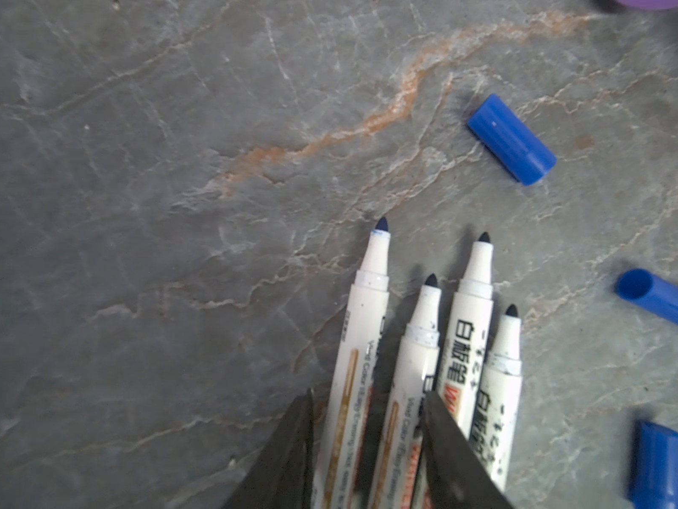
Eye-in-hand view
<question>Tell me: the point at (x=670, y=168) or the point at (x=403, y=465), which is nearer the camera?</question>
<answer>The point at (x=403, y=465)</answer>
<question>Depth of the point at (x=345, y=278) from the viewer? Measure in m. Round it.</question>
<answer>0.11 m</answer>
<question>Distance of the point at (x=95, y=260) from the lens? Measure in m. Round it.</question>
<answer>0.10 m</answer>
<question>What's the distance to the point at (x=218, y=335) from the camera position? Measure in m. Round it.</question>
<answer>0.10 m</answer>
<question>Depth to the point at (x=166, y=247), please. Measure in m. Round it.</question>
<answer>0.10 m</answer>
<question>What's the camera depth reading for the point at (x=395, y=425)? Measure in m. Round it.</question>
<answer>0.10 m</answer>
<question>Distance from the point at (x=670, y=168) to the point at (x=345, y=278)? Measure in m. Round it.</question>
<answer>0.16 m</answer>
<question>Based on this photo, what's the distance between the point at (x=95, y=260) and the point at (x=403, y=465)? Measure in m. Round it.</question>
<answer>0.12 m</answer>
